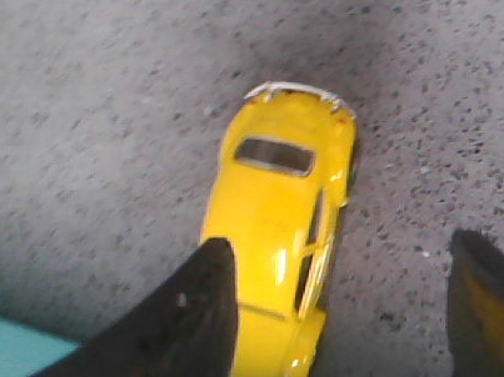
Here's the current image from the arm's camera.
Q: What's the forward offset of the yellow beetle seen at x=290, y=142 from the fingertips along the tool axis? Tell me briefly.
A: 89 millimeters along the approach axis.
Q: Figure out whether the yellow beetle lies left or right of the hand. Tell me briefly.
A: Left, as far as I can tell.
